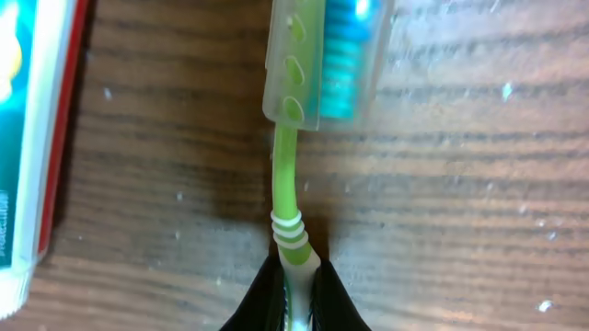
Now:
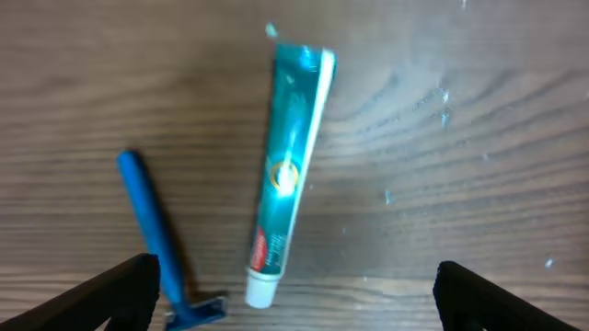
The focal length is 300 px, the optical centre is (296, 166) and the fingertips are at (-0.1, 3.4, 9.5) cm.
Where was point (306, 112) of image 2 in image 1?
out of view
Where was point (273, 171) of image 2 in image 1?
out of view
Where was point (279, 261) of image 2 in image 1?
[4, 243]
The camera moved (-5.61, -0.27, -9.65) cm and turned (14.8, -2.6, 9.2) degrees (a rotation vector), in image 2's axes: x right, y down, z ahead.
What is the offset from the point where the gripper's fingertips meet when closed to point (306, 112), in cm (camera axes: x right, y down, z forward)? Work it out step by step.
Match in image 1: out of view, so can't triangulate
Depth by eye ≈ 16.1 cm
Right of the camera = (x − centre x) × depth ÷ focal length = (306 − 296) × 16.1 ÷ 300 = 0.5 cm
Down from the camera = (y − centre y) × depth ÷ focal length = (112 − 166) × 16.1 ÷ 300 = -2.9 cm
From the fingertips = (right, down, depth) − fingertips = (0.5, -2.9, 16.1) − (-0.1, 3.4, 9.5) = (0.6, -6.3, 6.6) cm
Between the fingers? no
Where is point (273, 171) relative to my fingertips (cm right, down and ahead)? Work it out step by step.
Match in image 1: out of view, so can't triangulate
Depth by eye ≈ 16.0 cm
Right of the camera = (x − centre x) × depth ÷ focal length = (273 − 296) × 16.0 ÷ 300 = -1.2 cm
Down from the camera = (y − centre y) × depth ÷ focal length = (171 − 166) × 16.0 ÷ 300 = 0.3 cm
From the fingertips = (right, down, depth) − fingertips = (-1.2, 0.3, 16.0) − (-0.1, 3.4, 9.5) = (-1.1, -3.1, 6.5) cm
Between the fingers? no
